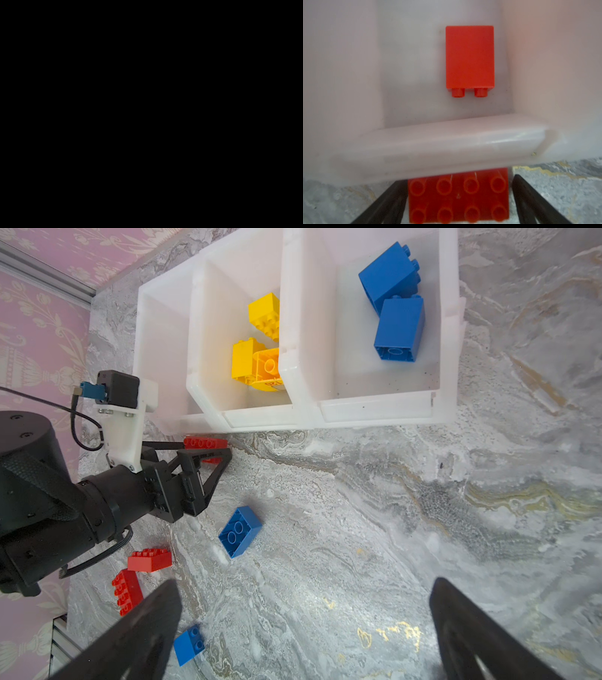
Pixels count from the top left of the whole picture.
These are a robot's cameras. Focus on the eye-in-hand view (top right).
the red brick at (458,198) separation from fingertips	16 mm
